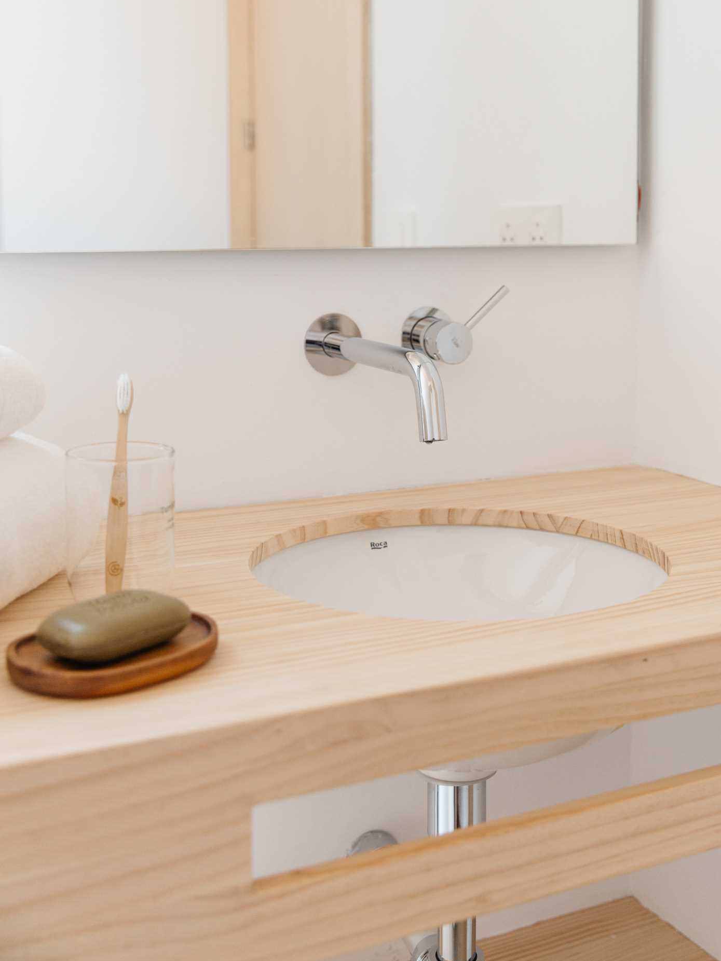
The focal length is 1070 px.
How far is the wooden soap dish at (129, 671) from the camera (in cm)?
61.4
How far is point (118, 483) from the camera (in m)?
0.721
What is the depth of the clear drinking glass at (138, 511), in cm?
72.8
